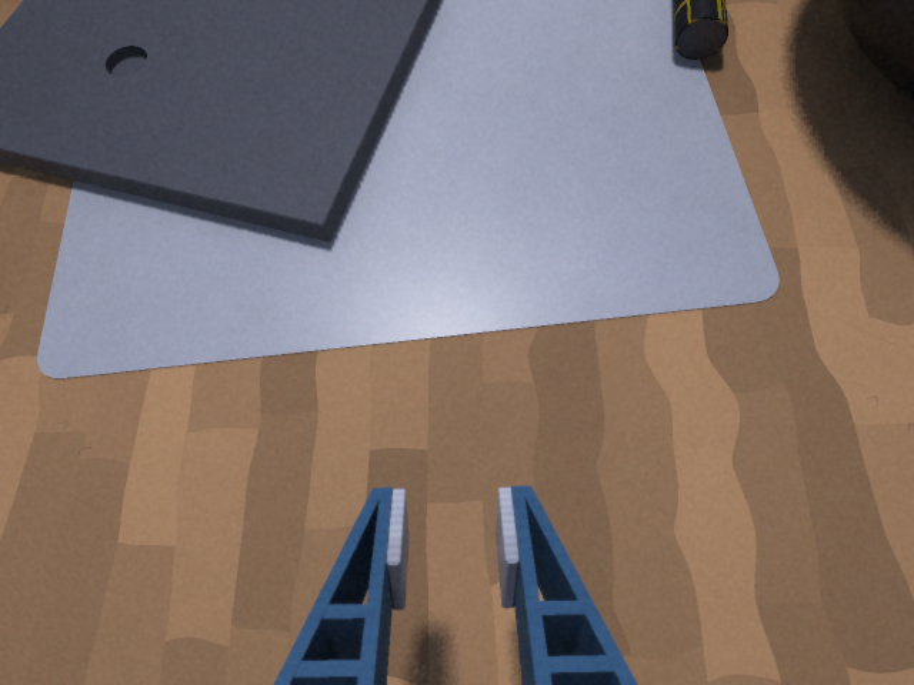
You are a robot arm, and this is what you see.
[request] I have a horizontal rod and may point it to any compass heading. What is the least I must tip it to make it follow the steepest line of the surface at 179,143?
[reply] 0°.
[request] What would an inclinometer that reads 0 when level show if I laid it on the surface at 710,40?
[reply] 90°.
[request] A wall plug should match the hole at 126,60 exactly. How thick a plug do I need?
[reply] 1.6cm.
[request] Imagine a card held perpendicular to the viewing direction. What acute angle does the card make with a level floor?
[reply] 24°.
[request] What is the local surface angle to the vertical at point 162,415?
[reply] 90°.
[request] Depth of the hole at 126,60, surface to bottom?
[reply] 0.4cm.
